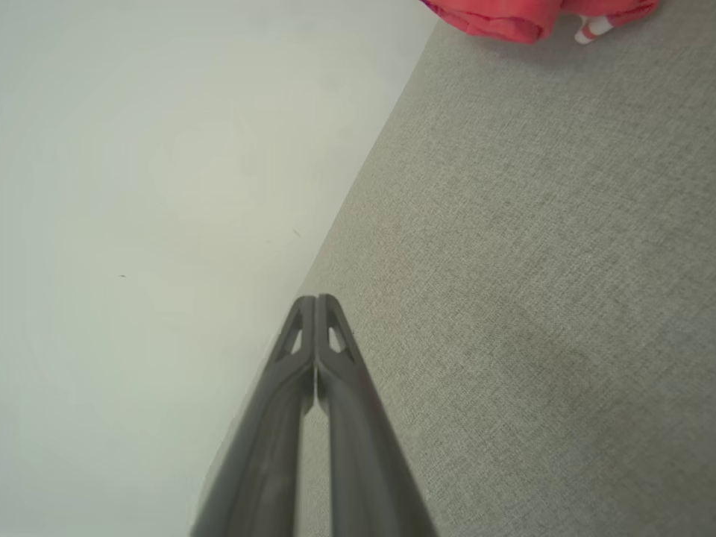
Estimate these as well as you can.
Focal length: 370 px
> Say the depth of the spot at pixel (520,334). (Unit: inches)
The camera is 7.0 inches from the spot at pixel (520,334).
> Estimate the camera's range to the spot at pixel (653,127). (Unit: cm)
Its depth is about 16.2 centimetres.
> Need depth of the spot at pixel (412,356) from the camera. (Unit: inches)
The spot at pixel (412,356) sits about 9.2 inches away.
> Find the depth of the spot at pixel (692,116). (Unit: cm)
Close to 15.0 centimetres.
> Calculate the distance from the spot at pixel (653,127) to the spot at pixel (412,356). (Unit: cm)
Looks like 16.1 centimetres.
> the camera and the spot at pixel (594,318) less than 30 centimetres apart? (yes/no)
Yes.
